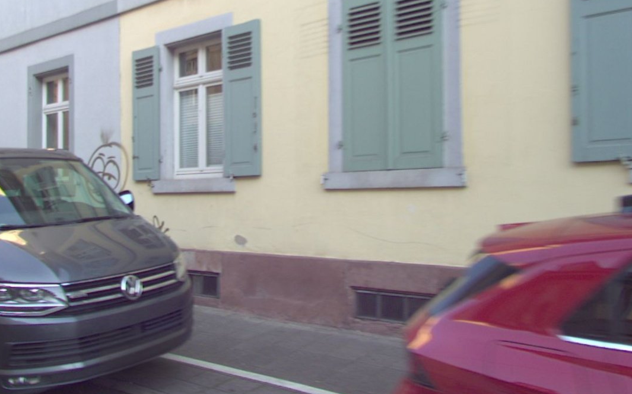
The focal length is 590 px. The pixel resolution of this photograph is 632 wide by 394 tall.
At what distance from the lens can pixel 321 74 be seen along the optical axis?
639 centimetres

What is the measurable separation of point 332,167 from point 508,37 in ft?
6.61

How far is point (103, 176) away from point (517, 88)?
3733 millimetres

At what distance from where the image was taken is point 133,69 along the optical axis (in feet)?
26.2

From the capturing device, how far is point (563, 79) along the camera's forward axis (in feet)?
17.0

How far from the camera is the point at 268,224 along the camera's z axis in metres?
6.77

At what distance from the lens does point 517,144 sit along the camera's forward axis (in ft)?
17.5

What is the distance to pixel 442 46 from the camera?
571cm

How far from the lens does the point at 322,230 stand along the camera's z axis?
21.0ft

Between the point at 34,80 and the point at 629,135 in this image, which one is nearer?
the point at 629,135

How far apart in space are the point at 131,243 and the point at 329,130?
2759mm

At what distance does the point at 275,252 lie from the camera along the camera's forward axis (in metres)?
6.73

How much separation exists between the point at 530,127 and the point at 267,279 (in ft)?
10.1

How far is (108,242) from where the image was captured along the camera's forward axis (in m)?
4.15

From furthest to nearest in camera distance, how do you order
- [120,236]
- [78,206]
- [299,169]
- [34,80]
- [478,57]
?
[34,80], [299,169], [478,57], [78,206], [120,236]

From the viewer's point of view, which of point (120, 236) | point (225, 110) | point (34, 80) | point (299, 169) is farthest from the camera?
point (34, 80)

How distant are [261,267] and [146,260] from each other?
2.65m

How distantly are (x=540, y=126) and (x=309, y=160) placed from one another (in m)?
2.27

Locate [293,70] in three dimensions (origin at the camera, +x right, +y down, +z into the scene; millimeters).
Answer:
(-263, -1370, 6603)

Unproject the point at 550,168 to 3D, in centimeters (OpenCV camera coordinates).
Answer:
(189, -23, 523)

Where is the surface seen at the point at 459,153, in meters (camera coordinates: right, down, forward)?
(1.27, -0.38, 5.63)

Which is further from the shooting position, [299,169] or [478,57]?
[299,169]

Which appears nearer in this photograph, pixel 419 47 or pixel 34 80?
pixel 419 47
